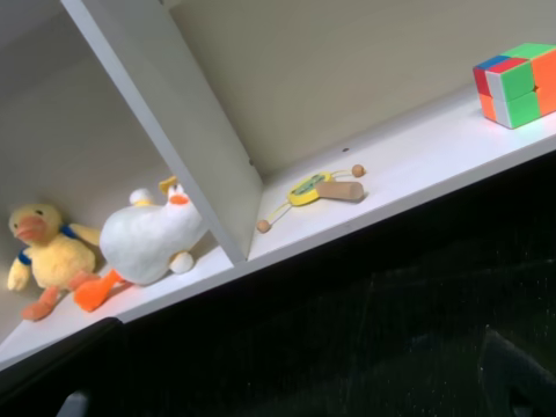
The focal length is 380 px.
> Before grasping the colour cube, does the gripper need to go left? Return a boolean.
False
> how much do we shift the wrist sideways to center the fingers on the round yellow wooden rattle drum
Right by 0.2 inches.
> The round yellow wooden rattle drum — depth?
14.5 inches.
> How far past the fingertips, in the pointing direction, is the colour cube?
9.5 inches.
